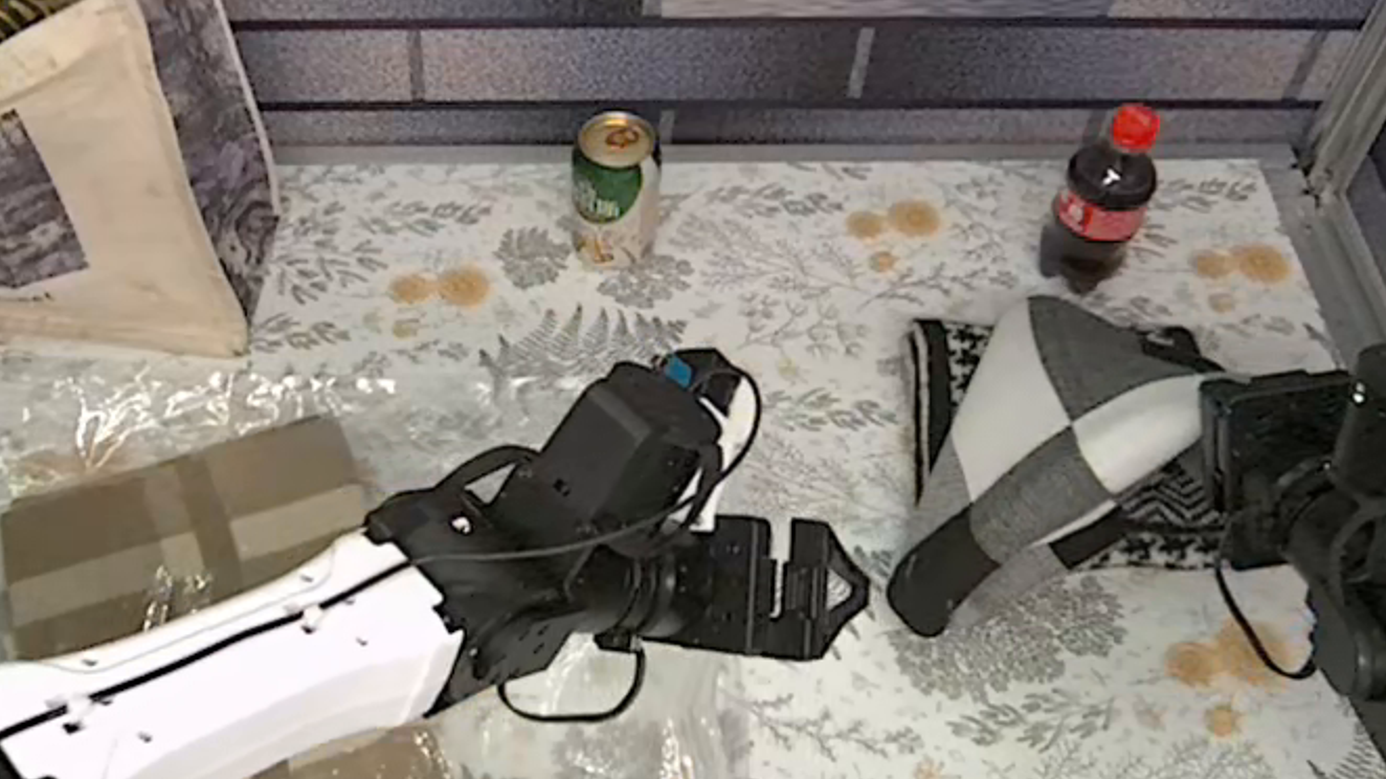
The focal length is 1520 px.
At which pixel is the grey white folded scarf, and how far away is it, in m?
(1072, 419), 0.894 m
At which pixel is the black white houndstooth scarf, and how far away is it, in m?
(1163, 535), 0.985 m
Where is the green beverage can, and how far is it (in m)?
(616, 158), 1.085 m
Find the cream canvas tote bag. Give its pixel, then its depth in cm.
(105, 176), 101.1 cm
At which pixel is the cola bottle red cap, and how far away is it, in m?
(1098, 220), 1.077 m
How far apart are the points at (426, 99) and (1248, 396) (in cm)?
69.3
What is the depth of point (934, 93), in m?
1.242
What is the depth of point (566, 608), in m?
0.632
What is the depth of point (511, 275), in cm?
116.0
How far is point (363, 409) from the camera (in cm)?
107.2
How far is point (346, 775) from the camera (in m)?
0.861
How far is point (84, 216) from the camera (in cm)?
103.2
